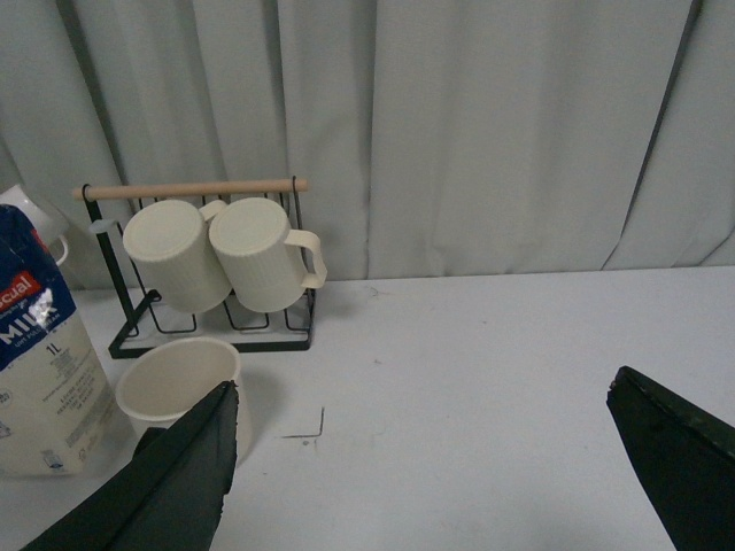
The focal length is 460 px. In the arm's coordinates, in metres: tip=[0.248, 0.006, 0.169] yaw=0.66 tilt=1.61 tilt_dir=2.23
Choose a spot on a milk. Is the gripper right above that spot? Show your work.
Milk: at (40, 367)
Where the gripper would land: below the picture
Offset right in the picture ≈ -0.227 m
Offset up in the picture ≈ 0.159 m
Picture right, in the arm's axes = (cos(yaw), sin(yaw)) = (cos(0.66), sin(0.66)) = (0.790, 0.613)
Picture up, in the arm's axes = (-sin(yaw), cos(yaw)) = (-0.613, 0.790)
Move = offset right * picture right + offset up * picture up = -0.227 * (0.790, 0.613) + 0.159 * (-0.613, 0.790) = (-0.277, -0.014) m
Goal = tip + move = (0.248, 0.006) + (-0.277, -0.014) = (-0.029, -0.008) m
Distance to move = sqrt((-0.277)^2 + (-0.014)^2) = 0.277 m
Lined up (within 0.02 m)? 0.277 >= 0.02, so no
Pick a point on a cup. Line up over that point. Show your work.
Cup: at (185, 380)
Where the gripper would land: below the picture
Offset right in the picture ≈ -0.178 m
Offset up in the picture ≈ 0.241 m
Picture right, in the arm's axes = (cos(yaw), sin(yaw)) = (cos(0.66), sin(0.66)) = (0.790, 0.613)
Picture up, in the arm's axes = (-sin(yaw), cos(yaw)) = (-0.613, 0.790)
Move = offset right * picture right + offset up * picture up = -0.178 * (0.790, 0.613) + 0.241 * (-0.613, 0.790) = (-0.288, 0.081) m
Goal = tip + move = (0.248, 0.006) + (-0.288, 0.081) = (-0.040, 0.087) m
Distance to move = sqrt((-0.288)^2 + 0.081^2) = 0.299 m
Lined up before the move (within 0.02 m)? 0.299 >= 0.02, so no
